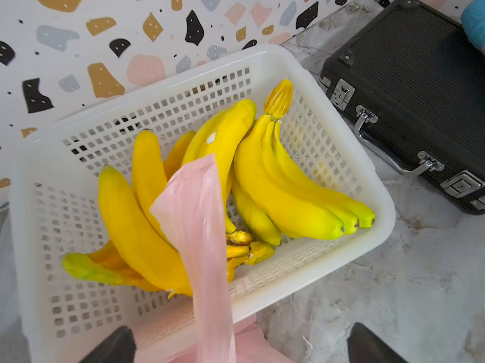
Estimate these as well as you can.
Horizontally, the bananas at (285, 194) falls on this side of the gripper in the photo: right
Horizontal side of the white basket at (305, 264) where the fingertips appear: left
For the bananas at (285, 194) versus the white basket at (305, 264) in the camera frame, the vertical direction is up.
